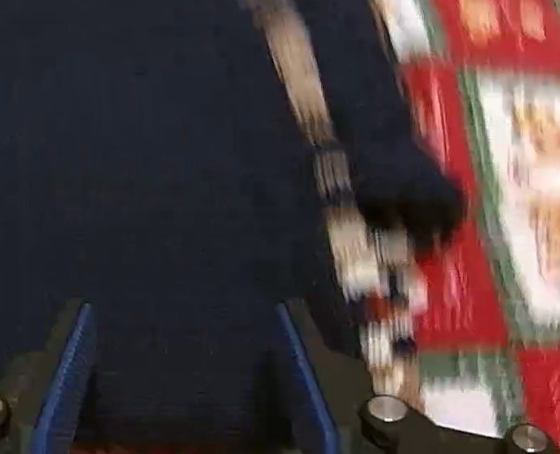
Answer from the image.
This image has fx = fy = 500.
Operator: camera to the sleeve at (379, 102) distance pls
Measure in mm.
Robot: 194 millimetres.
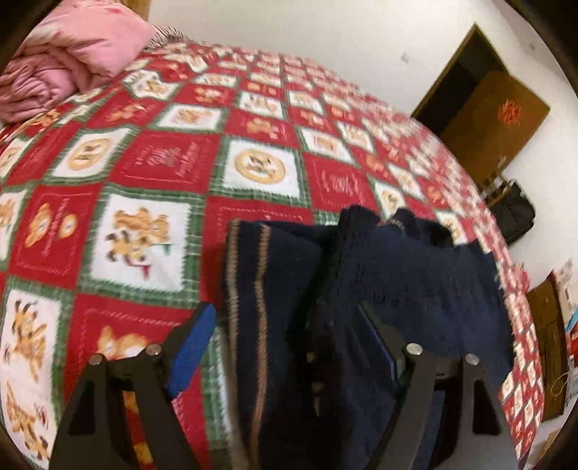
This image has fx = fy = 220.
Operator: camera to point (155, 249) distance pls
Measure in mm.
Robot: 135 millimetres.
